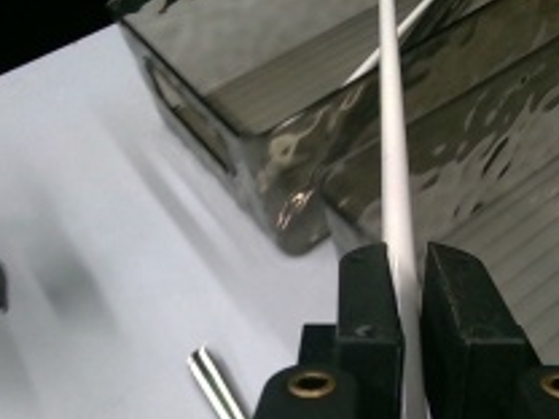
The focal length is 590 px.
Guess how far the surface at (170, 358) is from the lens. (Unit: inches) 10.1 inches.
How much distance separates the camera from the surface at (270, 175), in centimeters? 24.0 centimeters.
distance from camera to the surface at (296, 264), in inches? 10.9 inches.
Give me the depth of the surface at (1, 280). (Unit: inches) 9.6 inches.
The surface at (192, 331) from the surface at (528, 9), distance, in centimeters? 21.4 centimeters.
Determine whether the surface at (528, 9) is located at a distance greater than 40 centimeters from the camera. No.
